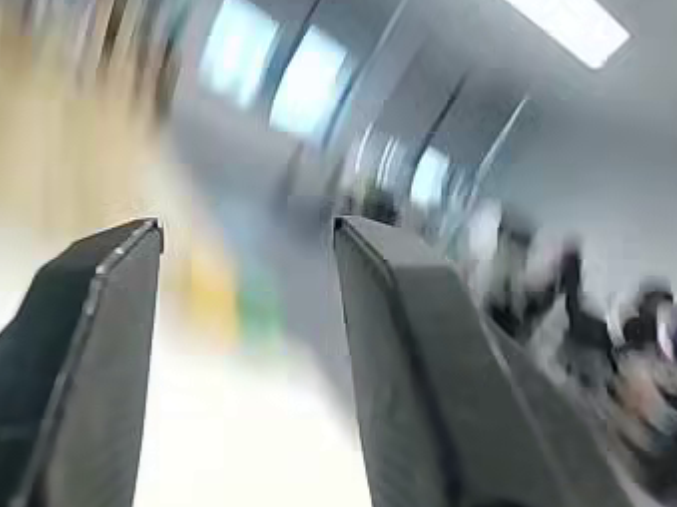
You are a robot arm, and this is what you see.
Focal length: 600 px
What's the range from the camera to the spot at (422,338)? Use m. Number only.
0.065

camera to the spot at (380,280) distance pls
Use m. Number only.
0.072

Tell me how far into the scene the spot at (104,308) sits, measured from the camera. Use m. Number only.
0.066

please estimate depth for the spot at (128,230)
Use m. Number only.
0.076

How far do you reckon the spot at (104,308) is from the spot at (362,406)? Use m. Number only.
0.033

